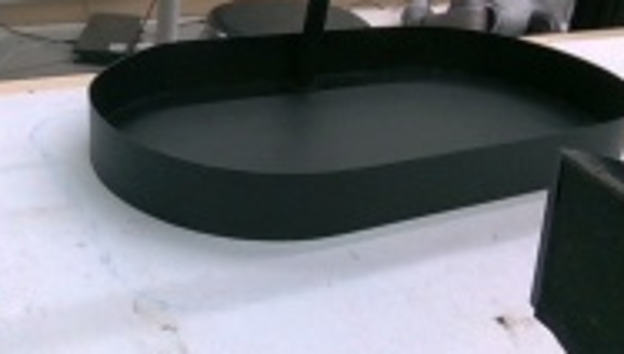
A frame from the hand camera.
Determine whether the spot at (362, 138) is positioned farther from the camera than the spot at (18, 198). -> Yes
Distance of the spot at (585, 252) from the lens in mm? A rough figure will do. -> 100 millimeters
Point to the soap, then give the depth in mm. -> I can't spot any soap.
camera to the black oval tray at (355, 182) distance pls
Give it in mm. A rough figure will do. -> 294 millimeters
